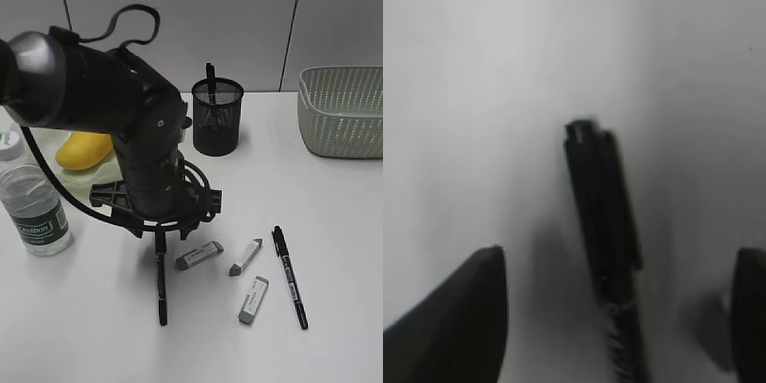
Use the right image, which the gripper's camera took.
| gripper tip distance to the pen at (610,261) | 3.0 cm. |
